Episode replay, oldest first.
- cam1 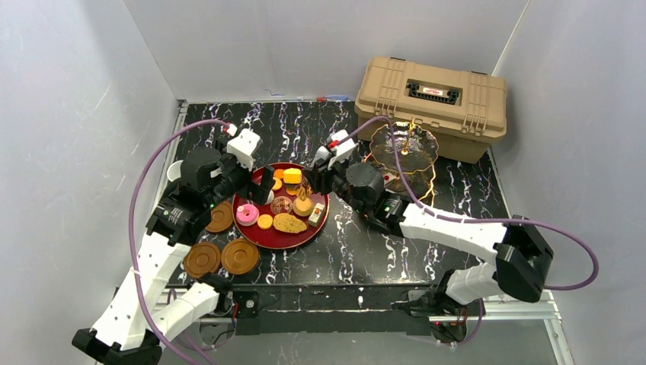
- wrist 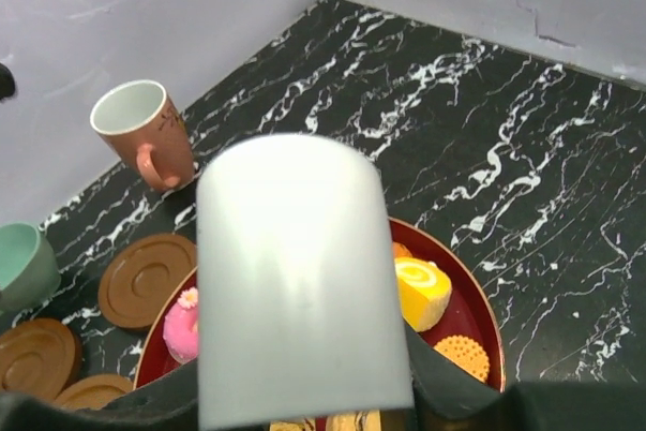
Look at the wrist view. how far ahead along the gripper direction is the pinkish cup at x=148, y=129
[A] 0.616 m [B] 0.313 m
B
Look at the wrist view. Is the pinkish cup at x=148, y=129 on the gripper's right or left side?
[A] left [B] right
A
